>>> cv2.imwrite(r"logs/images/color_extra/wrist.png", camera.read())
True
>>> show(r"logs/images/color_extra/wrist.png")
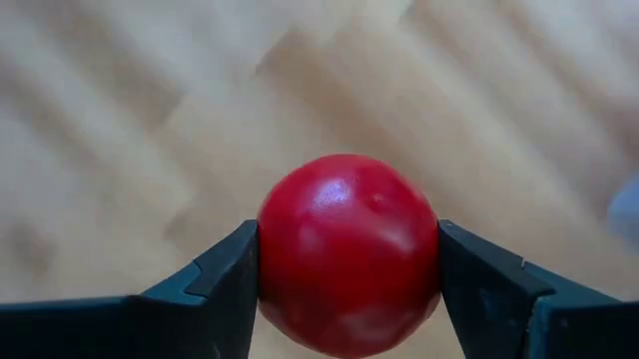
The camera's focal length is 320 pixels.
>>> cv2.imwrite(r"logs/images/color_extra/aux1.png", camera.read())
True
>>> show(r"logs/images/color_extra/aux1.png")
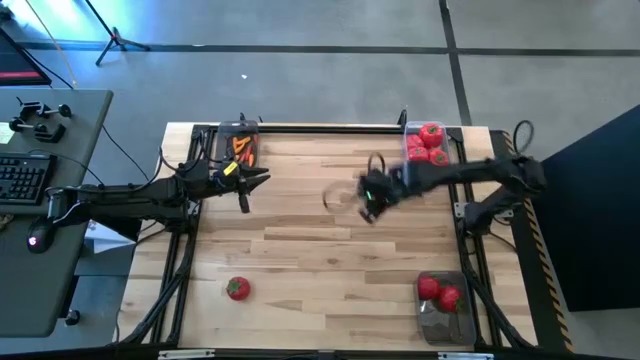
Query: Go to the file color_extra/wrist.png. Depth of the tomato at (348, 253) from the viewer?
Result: It's 86 millimeters away.
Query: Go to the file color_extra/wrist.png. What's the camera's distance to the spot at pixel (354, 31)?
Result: The depth is 211 millimeters.
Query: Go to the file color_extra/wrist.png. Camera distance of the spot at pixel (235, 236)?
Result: Close to 90 millimeters.
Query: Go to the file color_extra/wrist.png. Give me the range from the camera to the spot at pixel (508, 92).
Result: It's about 215 millimeters away.
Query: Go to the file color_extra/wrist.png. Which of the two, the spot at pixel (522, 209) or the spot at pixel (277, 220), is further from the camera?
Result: The spot at pixel (522, 209), I'd say.
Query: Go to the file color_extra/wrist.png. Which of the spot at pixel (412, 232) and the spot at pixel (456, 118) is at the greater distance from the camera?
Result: I'd go with the spot at pixel (456, 118).
